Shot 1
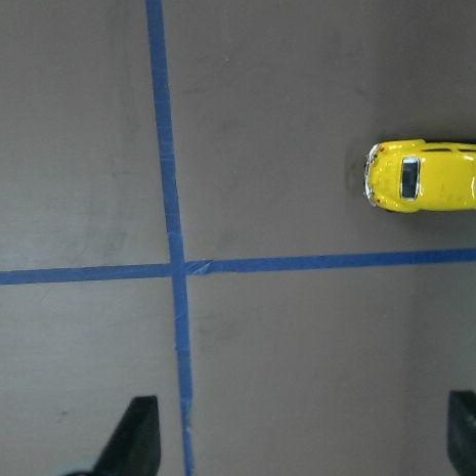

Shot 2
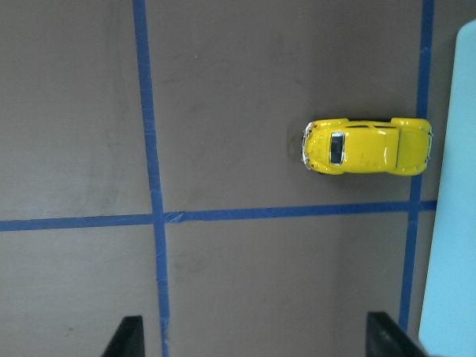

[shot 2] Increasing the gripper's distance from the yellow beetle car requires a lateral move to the left.
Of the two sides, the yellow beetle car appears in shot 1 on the right.
